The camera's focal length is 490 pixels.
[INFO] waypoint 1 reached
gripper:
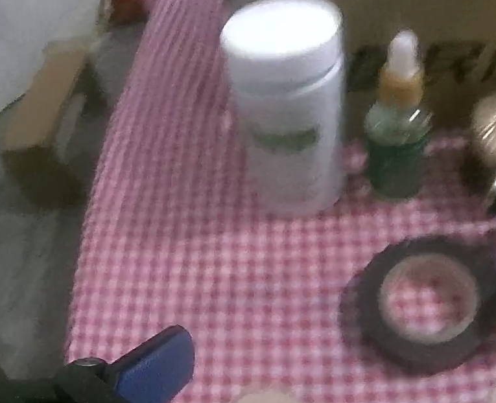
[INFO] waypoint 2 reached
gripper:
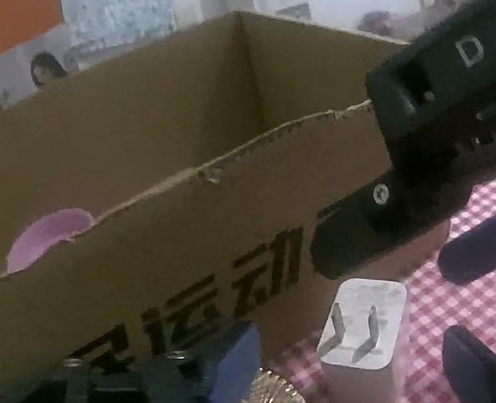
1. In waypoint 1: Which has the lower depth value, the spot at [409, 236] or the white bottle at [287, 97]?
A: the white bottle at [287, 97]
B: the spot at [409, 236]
A: the white bottle at [287, 97]
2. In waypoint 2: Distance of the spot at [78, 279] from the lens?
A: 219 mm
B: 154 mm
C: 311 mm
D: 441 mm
B: 154 mm
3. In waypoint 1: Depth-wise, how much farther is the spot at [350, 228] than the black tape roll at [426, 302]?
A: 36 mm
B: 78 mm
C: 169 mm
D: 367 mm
A: 36 mm
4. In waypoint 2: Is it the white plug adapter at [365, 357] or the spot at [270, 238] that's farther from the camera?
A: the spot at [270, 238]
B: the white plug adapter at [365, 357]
A: the spot at [270, 238]
